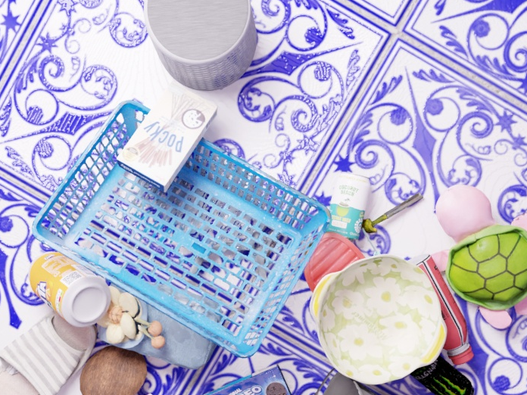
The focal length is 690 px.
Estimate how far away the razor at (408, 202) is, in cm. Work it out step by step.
Edge pixels: (361, 227), (423, 197)
True span across the line of sight: about 10.7 cm
Span in the image = sqrt((423 - 361)^2 + (227 - 197)^2) = 69 px
Depth = focal length * true span / span in the image = 690 * 10.7 / 69 = 107.0 cm
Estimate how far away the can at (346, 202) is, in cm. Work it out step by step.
Edge pixels: (355, 174), (341, 235)
True span across the line of sight: about 9.6 cm
Span in the image = sqrt((355 - 341)^2 + (235 - 174)^2) = 63 px
Depth = focal length * true span / span in the image = 690 * 9.6 / 63 = 105.1 cm
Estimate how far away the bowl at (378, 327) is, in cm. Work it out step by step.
Edge pixels: (314, 319), (444, 319)
True span across the line of sight: about 19.0 cm
Span in the image = 444 - 314 = 130 px
Depth = focal length * true span / span in the image = 690 * 19.0 / 130 = 100.8 cm
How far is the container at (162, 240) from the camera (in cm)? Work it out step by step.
Edge pixels: (77, 161), (294, 287)
True span across the line of sight: about 36.9 cm
Span in the image = sqrt((294 - 77)^2 + (287 - 161)^2) = 251 px
Depth = focal length * true span / span in the image = 690 * 36.9 / 251 = 101.4 cm
